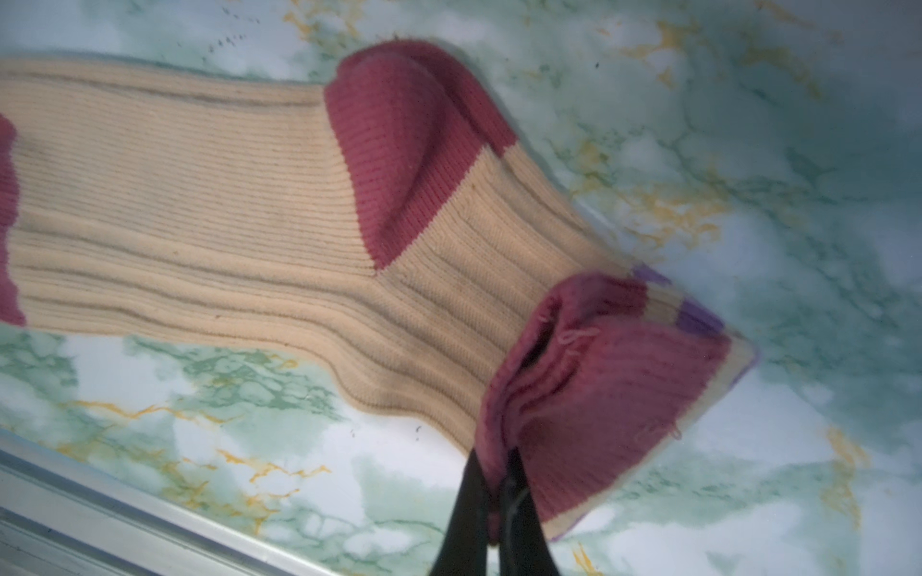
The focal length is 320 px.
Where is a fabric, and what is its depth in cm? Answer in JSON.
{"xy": [347, 224], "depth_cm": 10.0}
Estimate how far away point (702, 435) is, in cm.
11.6
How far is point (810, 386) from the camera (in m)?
0.110
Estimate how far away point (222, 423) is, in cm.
13.0
